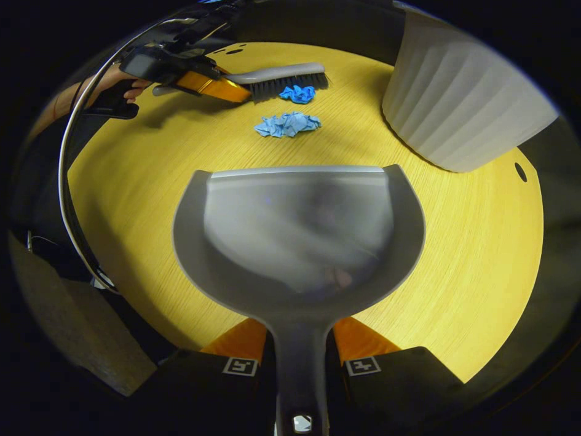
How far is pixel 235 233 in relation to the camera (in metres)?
0.178

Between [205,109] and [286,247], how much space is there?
30.7 centimetres

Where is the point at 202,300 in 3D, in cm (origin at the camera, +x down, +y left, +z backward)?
(10.0, 9.7, -18.2)

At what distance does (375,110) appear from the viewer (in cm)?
24.3

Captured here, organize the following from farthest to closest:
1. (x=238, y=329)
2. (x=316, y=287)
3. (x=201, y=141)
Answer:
1. (x=201, y=141)
2. (x=316, y=287)
3. (x=238, y=329)

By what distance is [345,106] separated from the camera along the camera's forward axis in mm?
250

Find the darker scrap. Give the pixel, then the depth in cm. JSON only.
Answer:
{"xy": [297, 93], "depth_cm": 24.2}

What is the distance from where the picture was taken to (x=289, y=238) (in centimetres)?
17.4

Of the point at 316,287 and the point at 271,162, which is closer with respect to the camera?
the point at 316,287

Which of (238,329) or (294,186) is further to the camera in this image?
(294,186)

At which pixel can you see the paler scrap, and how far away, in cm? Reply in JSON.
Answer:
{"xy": [288, 125], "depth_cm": 22.1}

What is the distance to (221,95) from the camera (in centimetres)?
22.2

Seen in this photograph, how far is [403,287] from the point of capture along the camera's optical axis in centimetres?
16.8

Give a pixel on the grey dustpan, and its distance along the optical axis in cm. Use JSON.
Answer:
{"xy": [299, 238], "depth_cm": 17.4}

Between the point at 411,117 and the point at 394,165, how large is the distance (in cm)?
7.9

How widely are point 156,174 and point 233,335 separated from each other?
26.9 centimetres

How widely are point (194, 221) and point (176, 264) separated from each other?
0.078 meters

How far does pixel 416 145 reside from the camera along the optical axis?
0.625ft

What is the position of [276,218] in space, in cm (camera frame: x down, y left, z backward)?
(0.1, 1.2, -18.0)

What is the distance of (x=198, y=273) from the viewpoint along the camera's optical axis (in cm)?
13.3
